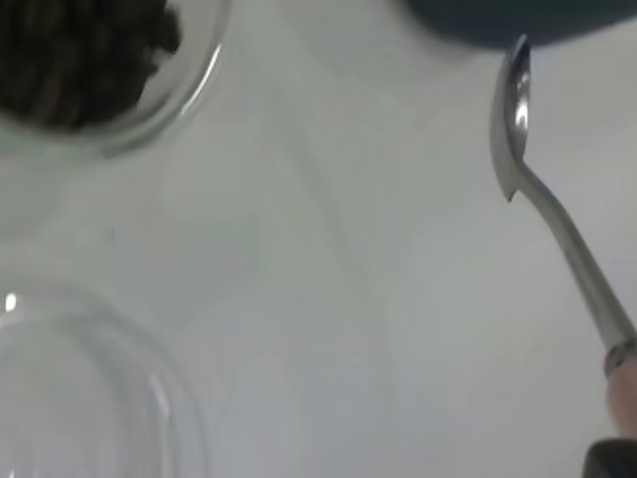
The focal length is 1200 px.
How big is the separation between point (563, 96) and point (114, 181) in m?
0.243

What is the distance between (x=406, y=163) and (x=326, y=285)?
6.1 cm

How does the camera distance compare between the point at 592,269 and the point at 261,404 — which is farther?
the point at 592,269

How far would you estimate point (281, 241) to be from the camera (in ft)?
1.139

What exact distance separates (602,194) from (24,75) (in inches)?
14.22

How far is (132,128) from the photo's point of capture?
203 millimetres

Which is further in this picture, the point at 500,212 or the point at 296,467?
the point at 500,212

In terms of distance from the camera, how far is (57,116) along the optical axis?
18.9 cm

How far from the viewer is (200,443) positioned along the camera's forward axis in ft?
1.032

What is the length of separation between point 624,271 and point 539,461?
10.8cm

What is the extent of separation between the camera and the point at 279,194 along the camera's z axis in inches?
13.71

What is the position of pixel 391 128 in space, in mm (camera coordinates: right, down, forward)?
(24, -36, 395)

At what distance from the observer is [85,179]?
29.3 cm

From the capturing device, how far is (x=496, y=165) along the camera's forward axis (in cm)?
44.2

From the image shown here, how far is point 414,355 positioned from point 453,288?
0.033 m

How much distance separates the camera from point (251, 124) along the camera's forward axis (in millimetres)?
342

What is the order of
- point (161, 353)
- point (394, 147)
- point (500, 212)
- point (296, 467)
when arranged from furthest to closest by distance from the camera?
point (500, 212) → point (394, 147) → point (296, 467) → point (161, 353)

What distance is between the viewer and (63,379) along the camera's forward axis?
0.921ft

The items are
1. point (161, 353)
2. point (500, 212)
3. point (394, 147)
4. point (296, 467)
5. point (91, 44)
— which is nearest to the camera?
point (91, 44)

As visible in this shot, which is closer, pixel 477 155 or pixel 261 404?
pixel 261 404

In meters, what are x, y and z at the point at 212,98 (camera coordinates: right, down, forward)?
(-0.029, -0.039, 0.331)

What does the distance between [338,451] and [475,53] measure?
6.34 inches

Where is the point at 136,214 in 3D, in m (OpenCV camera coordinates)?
(-0.047, -0.006, 0.305)
